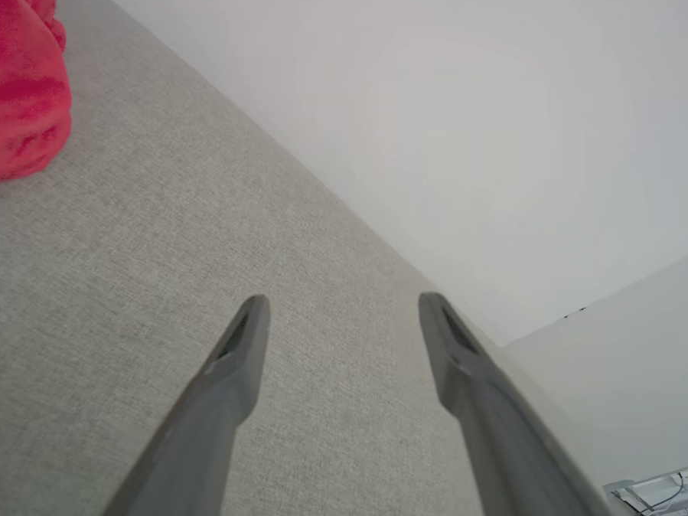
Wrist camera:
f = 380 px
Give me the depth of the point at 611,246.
Depth: 67.4 centimeters.
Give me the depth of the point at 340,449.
Depth: 22.3 centimeters.
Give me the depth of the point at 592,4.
Depth: 45.0 centimeters.
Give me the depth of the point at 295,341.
Depth: 24.2 centimeters.
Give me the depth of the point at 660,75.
Depth: 49.8 centimeters.
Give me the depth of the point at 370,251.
Depth: 40.0 centimeters.
